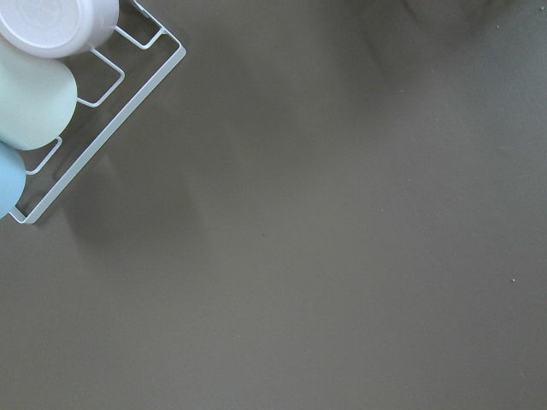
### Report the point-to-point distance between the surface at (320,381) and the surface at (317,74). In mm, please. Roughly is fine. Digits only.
274

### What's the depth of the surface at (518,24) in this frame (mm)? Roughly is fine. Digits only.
346

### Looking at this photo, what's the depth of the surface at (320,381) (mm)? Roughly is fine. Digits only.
347

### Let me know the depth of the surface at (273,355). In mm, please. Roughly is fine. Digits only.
353

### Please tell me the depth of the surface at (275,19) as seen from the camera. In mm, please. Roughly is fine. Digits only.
372

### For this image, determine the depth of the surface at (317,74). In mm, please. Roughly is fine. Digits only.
364

